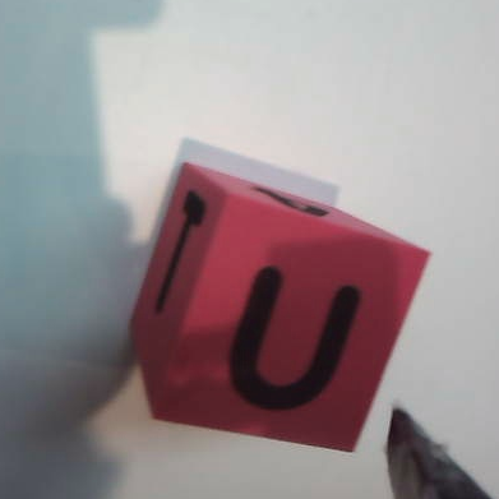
> Compute the lateral displacement of the red letter block near column 273, row 304 from the center of the fingertips. I need it in inches. Use a full sentence.
The side offset from the fingertips to the red letter block near column 273, row 304 works out to 0.8 in right.
> fingertips to the red letter block near column 273, row 304, forward component along the gripper's axis only? I need it in inches. Use a full sentence.
Moving straight along its axis, the tool tip reaches the level of the red letter block near column 273, row 304 after 1.3 in.
